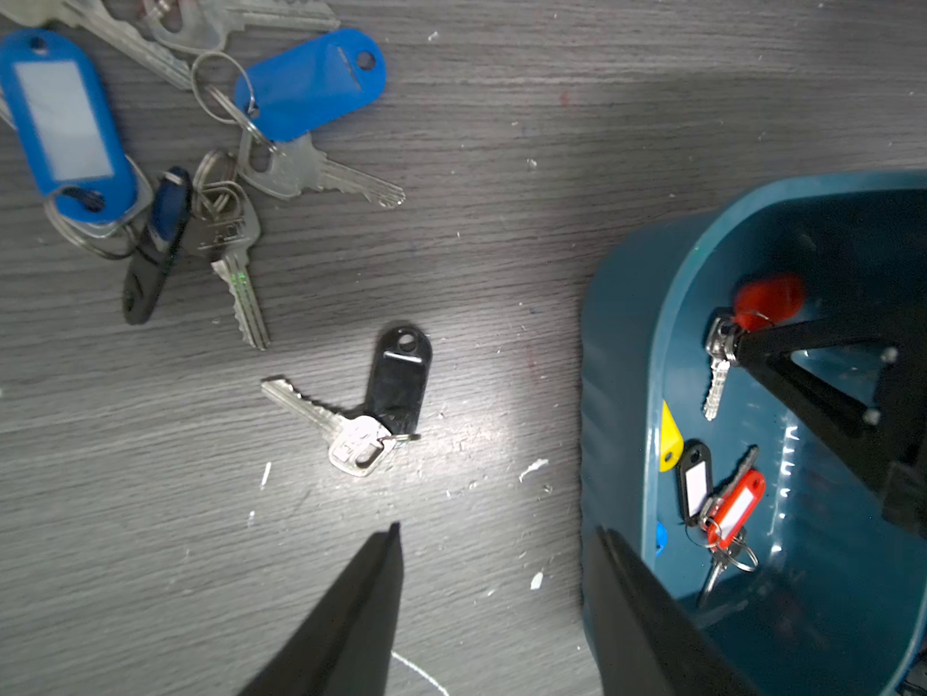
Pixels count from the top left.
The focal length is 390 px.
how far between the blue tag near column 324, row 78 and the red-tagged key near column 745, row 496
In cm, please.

Approx. 27.3 centimetres

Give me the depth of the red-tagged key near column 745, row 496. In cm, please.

Approx. 21.9 centimetres

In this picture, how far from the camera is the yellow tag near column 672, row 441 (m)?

Approx. 0.198 metres

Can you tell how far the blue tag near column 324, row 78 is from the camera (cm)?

Approx. 12.5 centimetres

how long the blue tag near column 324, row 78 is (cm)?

Approx. 4.3 centimetres

